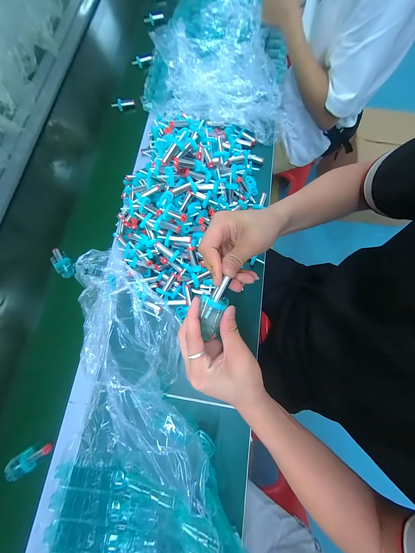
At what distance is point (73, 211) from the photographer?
2.615 feet

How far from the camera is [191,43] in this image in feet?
1.594

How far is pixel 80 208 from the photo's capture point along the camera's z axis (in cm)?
81.1

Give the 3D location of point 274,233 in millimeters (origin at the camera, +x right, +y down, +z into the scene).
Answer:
(82, -52, 228)

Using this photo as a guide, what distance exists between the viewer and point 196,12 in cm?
53.7

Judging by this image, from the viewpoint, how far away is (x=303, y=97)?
51.7cm

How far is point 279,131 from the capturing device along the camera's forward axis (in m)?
0.450

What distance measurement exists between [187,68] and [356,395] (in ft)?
2.280

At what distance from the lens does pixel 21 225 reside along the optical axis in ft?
2.101

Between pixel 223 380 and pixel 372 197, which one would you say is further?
pixel 372 197

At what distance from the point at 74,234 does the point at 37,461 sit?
759 millimetres

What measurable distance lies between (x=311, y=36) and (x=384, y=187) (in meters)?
0.581

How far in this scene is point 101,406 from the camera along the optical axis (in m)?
0.293

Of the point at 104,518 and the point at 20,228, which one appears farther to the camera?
the point at 20,228

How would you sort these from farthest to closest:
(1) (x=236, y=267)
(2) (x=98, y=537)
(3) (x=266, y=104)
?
(3) (x=266, y=104) → (2) (x=98, y=537) → (1) (x=236, y=267)

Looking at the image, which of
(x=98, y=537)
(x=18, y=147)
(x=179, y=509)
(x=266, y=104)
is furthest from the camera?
(x=18, y=147)

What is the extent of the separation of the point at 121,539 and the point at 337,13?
1073 mm

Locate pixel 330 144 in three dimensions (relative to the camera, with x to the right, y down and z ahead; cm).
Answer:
(43.9, -47.3, 66.8)

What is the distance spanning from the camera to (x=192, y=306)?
0.722 ft

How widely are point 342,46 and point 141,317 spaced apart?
69.0 centimetres

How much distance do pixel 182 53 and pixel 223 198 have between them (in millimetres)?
333

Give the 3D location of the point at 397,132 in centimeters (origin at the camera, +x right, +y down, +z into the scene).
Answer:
(91.3, -69.1, 89.8)
